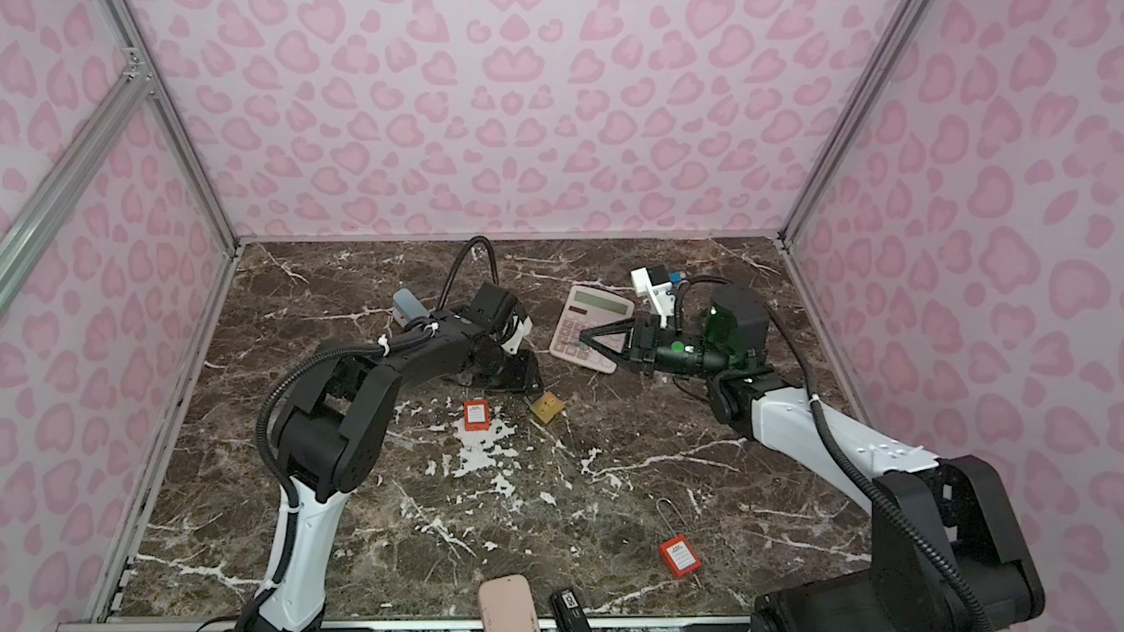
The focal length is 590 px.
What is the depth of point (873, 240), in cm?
102.8
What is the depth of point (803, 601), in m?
0.619
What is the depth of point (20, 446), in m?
0.724
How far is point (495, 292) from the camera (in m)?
0.835
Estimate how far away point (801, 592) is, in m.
0.625
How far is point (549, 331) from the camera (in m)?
1.075
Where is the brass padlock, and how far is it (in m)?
(547, 406), 0.968 m
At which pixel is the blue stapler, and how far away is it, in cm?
(408, 307), 104.4 cm
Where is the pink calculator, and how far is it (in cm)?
(586, 308), 108.0 cm
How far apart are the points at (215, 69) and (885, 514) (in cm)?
106.3
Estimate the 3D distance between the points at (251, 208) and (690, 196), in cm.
89.7
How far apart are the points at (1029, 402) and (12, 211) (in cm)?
129.5
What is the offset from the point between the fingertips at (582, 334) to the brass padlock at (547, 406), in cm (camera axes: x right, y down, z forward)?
-2.9, 13.2, 16.5
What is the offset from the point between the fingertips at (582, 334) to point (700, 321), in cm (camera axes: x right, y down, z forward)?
13.7, -2.1, -6.3
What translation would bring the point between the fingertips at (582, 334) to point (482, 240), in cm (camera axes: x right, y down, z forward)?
-13.7, -13.6, 8.7
